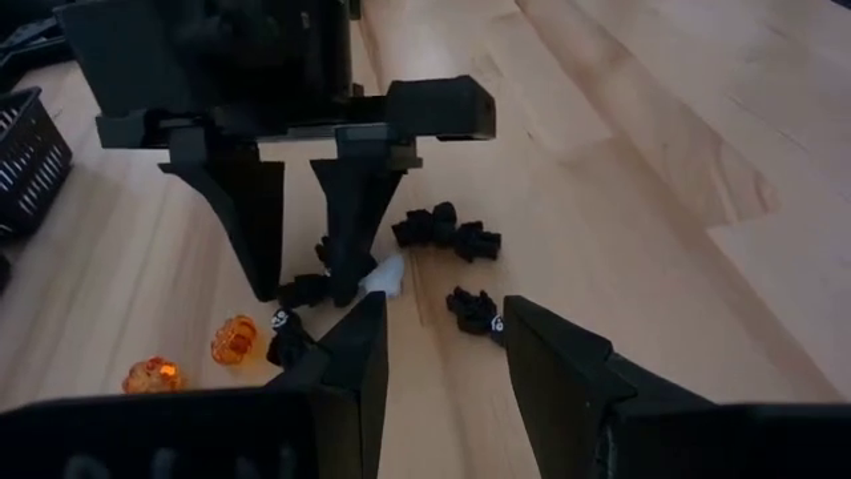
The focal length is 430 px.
- Relative to the gripper, how far over to the left or right is the black basket located at (33,147)? Roughly is fine.
- 284 mm to the left
- Teleop check — nudging the hand 83 mm forward, would it still be short of the black basket located at (33,147)?
- yes
